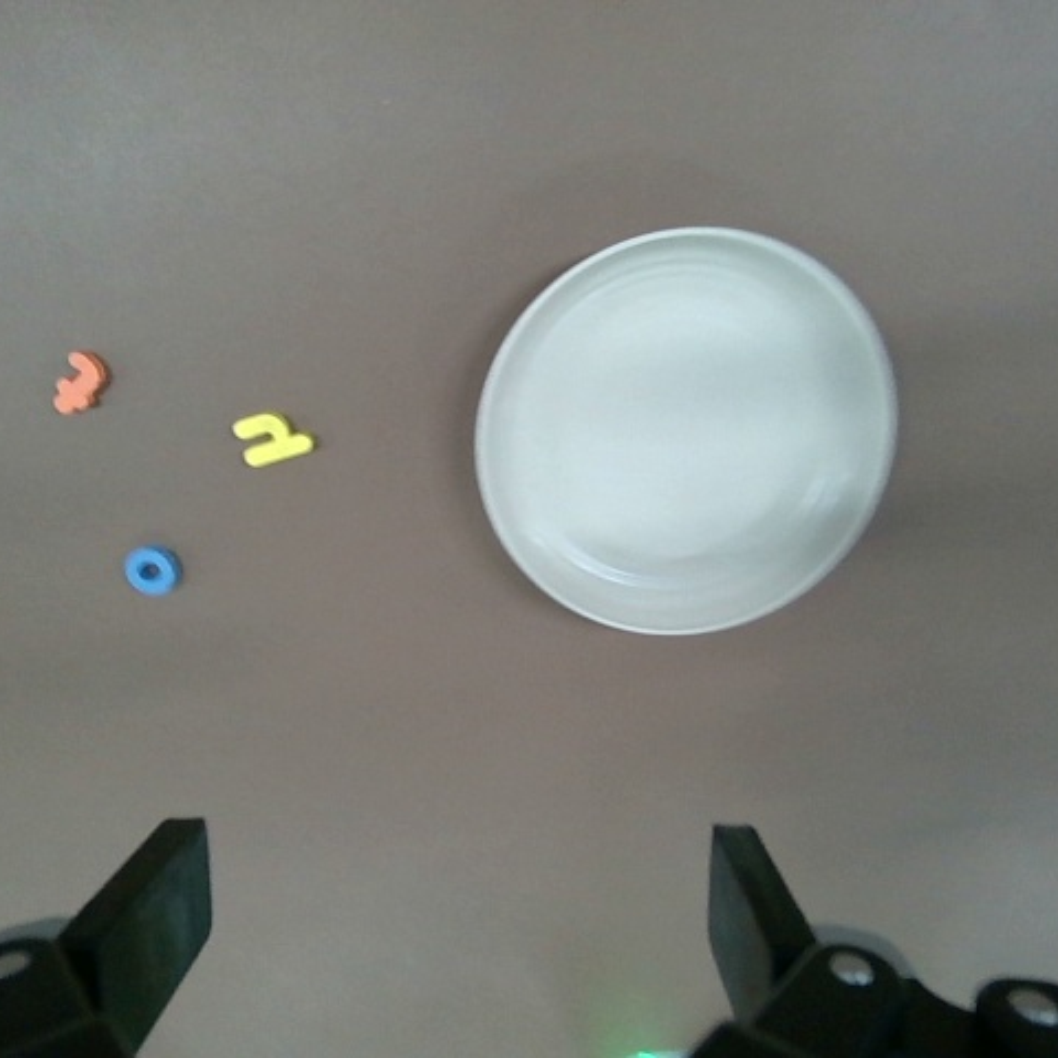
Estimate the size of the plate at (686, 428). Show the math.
Actual size ≈ 19.9 cm
Opposite edges: (477, 430), (893, 430)
Apparent size = 893 - 477 = 416 px
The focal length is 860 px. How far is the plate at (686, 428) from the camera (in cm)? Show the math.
Depth = focal length * actual size / apparent size = 860 * 19.9 / 416 = 41.1 cm
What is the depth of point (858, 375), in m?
0.404
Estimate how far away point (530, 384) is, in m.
0.406
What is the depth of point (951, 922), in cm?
54.3
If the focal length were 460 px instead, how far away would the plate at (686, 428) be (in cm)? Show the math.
Depth = focal length * actual size / apparent size = 460 * 19.9 / 416 = 22.0 cm
